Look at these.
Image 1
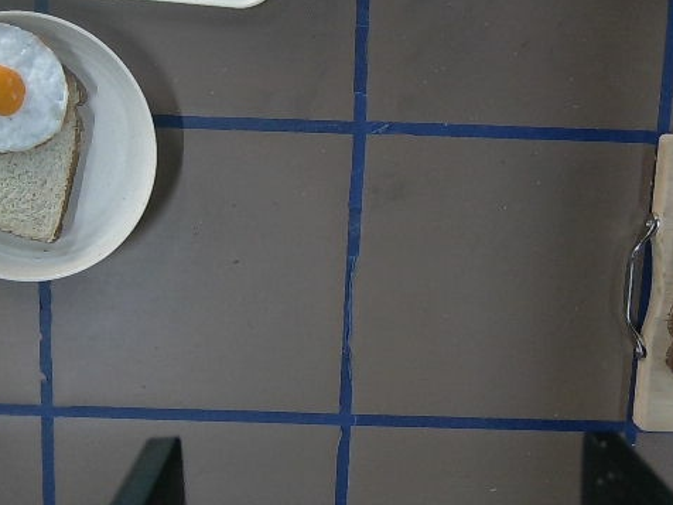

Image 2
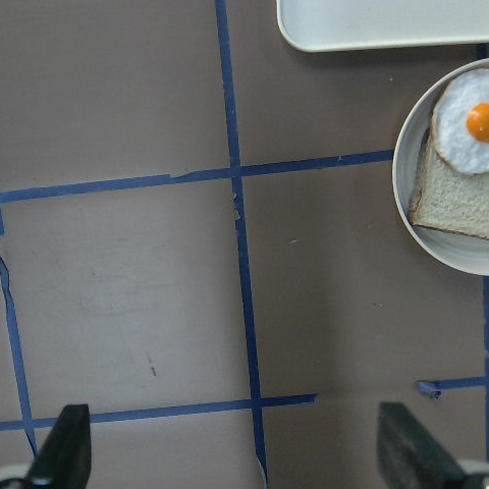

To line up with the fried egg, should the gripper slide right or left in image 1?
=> left
